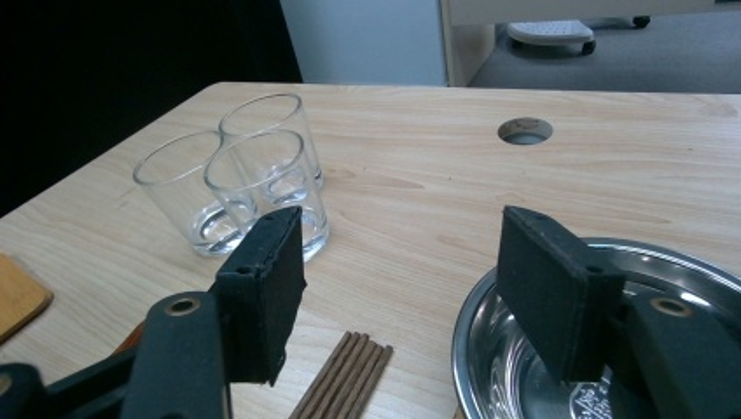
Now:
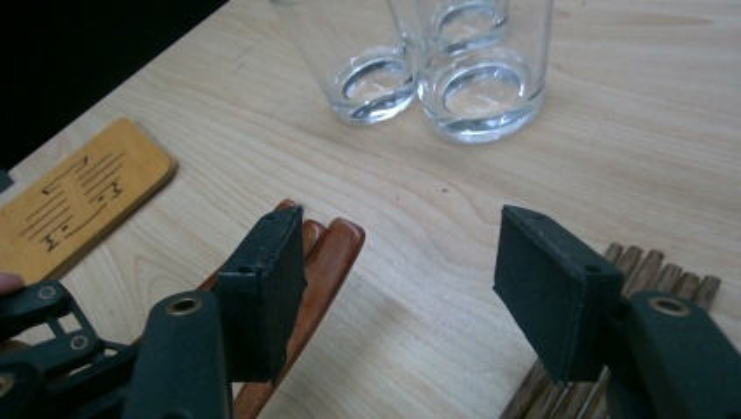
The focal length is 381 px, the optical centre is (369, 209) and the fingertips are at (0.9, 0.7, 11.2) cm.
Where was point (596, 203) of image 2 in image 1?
[345, 306]
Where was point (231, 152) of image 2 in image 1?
[105, 282]
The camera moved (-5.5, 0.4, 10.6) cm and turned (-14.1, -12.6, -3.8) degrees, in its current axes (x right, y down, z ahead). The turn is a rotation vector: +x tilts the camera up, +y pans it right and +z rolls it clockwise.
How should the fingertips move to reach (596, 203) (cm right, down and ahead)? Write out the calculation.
In image 1: (345, 306)
Lens distortion: small
Corrected for the turn = (345, 306) rotated by (14.1, 12.6, 3.8) degrees = (426, 211)
Disparity in x = 426 - 596 = -170 px
Pixels from centre = 426 - 369 = 57 px
Depth = (focal length * move right - pixels from centre * move ahead) / disparity = (381 * (-5.5) - 57 * 10.6) / (-170) = (-2095.5 - 604.2) / (-170) = -2699.7 / (-170) = 15.9 cm
Right of the camera = (x - centre x) * depth / focal length = (596 - 369) * 15.9 / 381 = 9.5 cm
Down from the camera = (y - centre y) * depth / focal length = (203 - 209) * 15.9 / 381 = -0.3 cm
Offset = (right, down, depth) - fingertips = (9.5, -0.3, 15.9) - (0.9, 0.7, 11.2) = (8.6, -1.0, 4.7) cm
Would closing now pinch that exact spot? no
